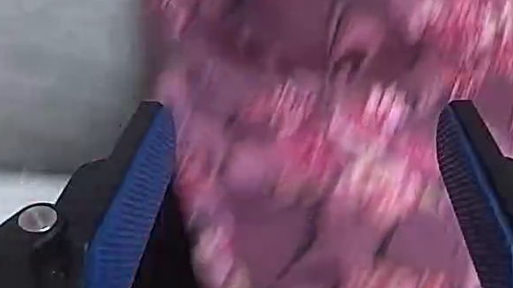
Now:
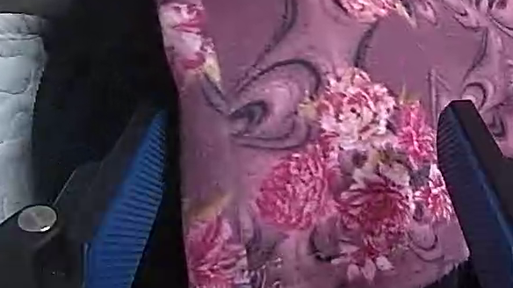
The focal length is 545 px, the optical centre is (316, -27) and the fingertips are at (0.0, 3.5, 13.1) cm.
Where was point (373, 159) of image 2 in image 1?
out of view
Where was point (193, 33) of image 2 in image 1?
[225, 255]
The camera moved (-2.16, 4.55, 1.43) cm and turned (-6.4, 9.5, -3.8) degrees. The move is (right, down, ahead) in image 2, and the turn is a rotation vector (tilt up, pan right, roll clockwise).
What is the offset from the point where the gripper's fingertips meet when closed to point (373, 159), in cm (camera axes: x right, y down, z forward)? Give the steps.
In image 1: out of view, so can't triangulate
Depth by eye ≈ 13.7 cm
Right of the camera ≈ 1.5 cm
Down from the camera ≈ 4.9 cm
From the fingertips = (right, down, depth) - fingertips = (1.5, 4.9, 13.7) - (0.0, 3.5, 13.1) = (1.5, 1.4, 0.6) cm
Between the fingers? maybe
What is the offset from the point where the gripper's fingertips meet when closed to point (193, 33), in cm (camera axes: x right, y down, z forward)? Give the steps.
In image 1: (225, 255)
Lens distortion: too large to triangulate
Depth by eye ≈ 12.3 cm
Right of the camera = (x - centre x) · depth / focal length = (193 - 316) · 12.3 / 545 = -2.8 cm
Down from the camera = (y - centre y) · depth / focal length = (33 - (-27)) · 12.3 / 545 = 1.4 cm
From the fingertips = (right, down, depth) - fingertips = (-2.8, 1.4, 12.3) - (0.0, 3.5, 13.1) = (-2.8, -2.1, -0.8) cm
Between the fingers? no
